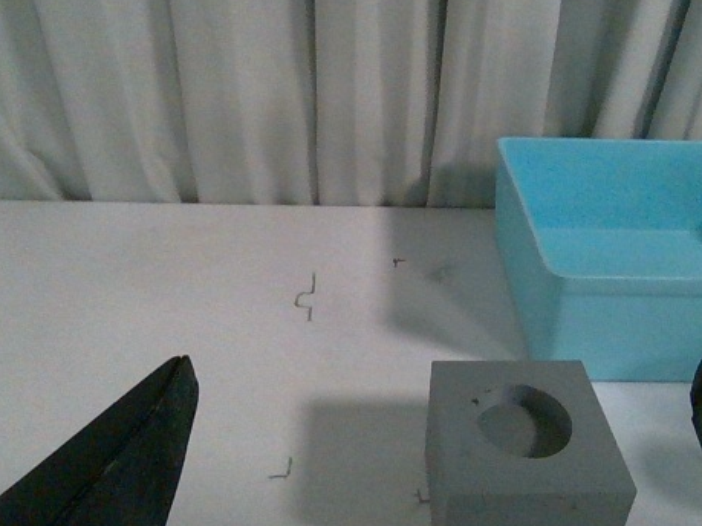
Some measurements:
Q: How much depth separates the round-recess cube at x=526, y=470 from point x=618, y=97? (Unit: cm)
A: approximately 29.1 centimeters
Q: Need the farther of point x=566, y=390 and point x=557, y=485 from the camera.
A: point x=566, y=390
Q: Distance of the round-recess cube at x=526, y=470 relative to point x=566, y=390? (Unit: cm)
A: approximately 6.1 centimeters
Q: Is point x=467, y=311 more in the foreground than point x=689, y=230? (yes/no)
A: yes
